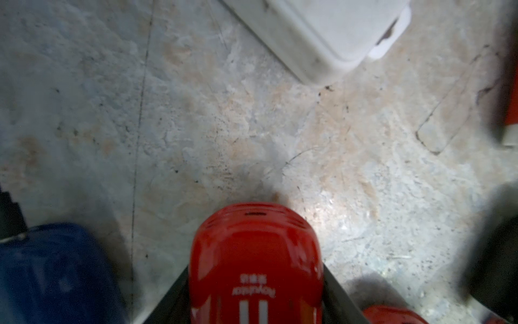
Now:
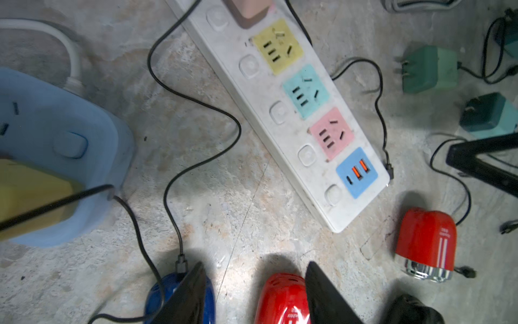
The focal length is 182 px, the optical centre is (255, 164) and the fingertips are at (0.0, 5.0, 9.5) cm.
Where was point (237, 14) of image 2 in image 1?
out of view
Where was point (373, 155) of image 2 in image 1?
out of view
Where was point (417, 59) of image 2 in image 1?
out of view
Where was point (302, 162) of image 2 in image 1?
out of view
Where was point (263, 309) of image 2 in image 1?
[193, 273]
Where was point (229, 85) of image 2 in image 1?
out of view
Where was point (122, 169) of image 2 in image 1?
out of view
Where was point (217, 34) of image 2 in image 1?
out of view
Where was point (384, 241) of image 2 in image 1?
[474, 107]
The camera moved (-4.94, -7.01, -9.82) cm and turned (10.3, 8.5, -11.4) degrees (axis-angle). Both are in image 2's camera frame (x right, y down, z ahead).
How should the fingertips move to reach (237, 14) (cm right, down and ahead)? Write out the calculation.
Same point in image 1: out of view, so can't triangulate
Depth by eye ≈ 13.6 cm
Right of the camera ≈ -1.3 cm
Down from the camera ≈ -10.5 cm
From the fingertips = (right, down, depth) - fingertips = (-1.3, -10.5, 13.6) - (0.0, 5.0, 9.5) = (-1.3, -15.5, 4.1) cm
Between the fingers? no
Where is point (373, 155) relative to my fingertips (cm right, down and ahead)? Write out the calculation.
Same point in image 1: out of view, so can't triangulate
Depth by eye ≈ 17.1 cm
Right of the camera = (x - centre x) · depth / focal length = (373 - 255) · 17.1 / 182 = 11.1 cm
Down from the camera = (y - centre y) · depth / focal length = (155 - 164) · 17.1 / 182 = -0.8 cm
From the fingertips = (right, down, depth) - fingertips = (11.1, -0.8, 17.1) - (0.0, 5.0, 9.5) = (11.1, -5.8, 7.6) cm
Between the fingers? no
